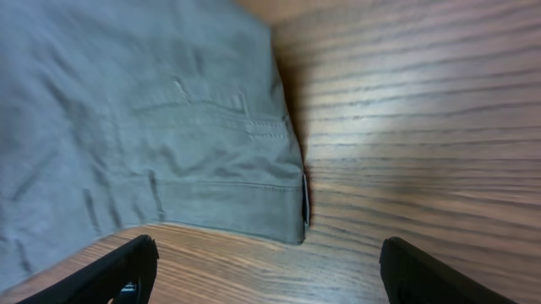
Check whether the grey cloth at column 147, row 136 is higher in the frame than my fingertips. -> Yes.
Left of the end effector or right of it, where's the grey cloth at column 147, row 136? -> It's left for the grey cloth at column 147, row 136.
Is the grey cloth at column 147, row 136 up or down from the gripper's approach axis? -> It's down.
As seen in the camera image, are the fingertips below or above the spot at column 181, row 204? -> The fingertips appear below the spot at column 181, row 204 in the camera image.
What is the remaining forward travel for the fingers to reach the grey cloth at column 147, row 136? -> 16.2 cm more.
